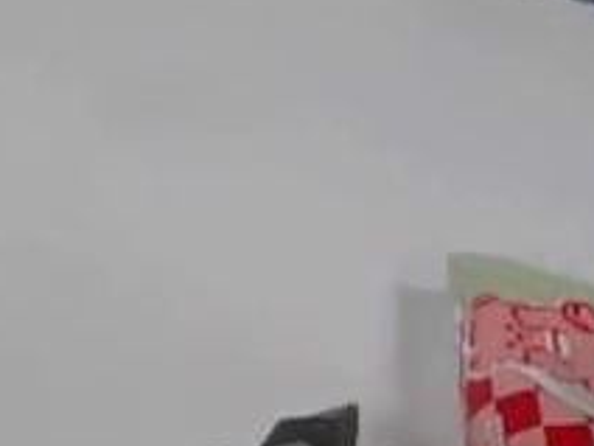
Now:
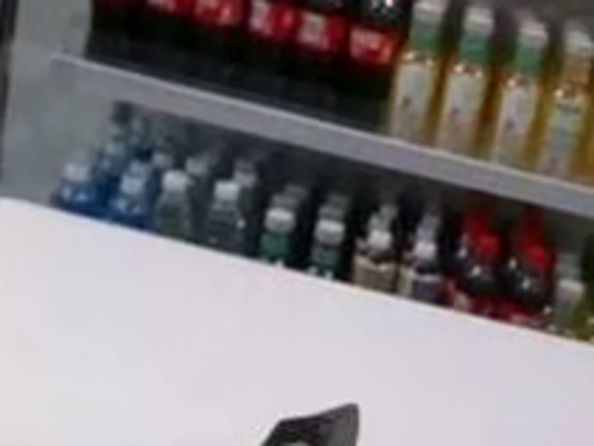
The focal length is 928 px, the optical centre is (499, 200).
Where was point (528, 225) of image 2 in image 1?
out of view
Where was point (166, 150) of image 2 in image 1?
out of view
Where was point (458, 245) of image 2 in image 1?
out of view
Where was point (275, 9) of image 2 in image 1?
out of view
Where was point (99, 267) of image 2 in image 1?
out of view
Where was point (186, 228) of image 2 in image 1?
out of view
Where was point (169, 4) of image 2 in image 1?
out of view
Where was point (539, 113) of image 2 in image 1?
out of view
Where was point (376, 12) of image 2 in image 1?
out of view
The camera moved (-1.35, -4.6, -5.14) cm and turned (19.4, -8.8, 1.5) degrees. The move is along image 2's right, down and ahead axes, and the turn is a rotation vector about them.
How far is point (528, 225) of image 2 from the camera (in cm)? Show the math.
Same point in image 1: out of view, so can't triangulate
Depth by eye ≈ 148.0 cm
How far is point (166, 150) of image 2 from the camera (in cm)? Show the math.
Same point in image 1: out of view, so can't triangulate
Depth by eye ≈ 148.0 cm
